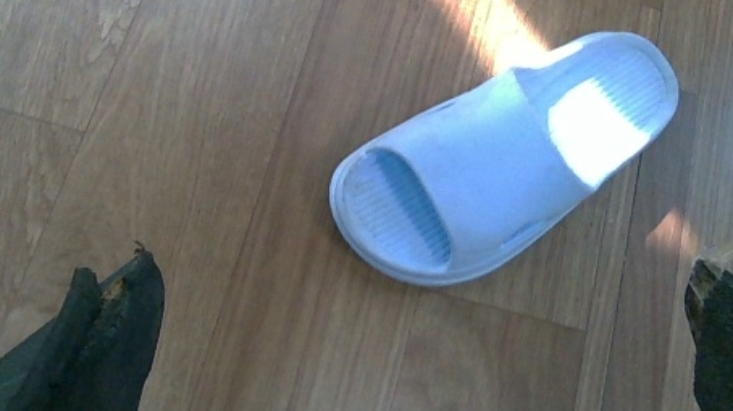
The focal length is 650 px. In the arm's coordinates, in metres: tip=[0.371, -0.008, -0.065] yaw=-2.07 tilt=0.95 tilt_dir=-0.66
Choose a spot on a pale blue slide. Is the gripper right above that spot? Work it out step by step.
Pale blue slide: pixel (456, 189)
Going straight down, the gripper lands at: (248, 374)
Offset right in the picture ≈ 0.103 m
Offset up in the picture ≈ 0.101 m
Picture right, in the arm's axes = (cos(yaw), sin(yaw)) = (cos(-2.07), sin(-2.07)) = (-0.479, -0.878)
Picture up, in the arm's axes = (-sin(yaw), cos(yaw)) = (0.878, -0.479)
Move = offset right × picture right + offset up × picture up = 0.103 × (-0.479, -0.878) + 0.101 × (0.878, -0.479) = (0.039, -0.139) m
Goal = tip + move = (0.371, -0.008) + (0.039, -0.139) = (0.410, -0.147) m
Length of the move = √(0.039² + (-0.139)²) = 0.144 m
Lined up (within 0.02 m)? 0.144 ≥ 0.02, so no
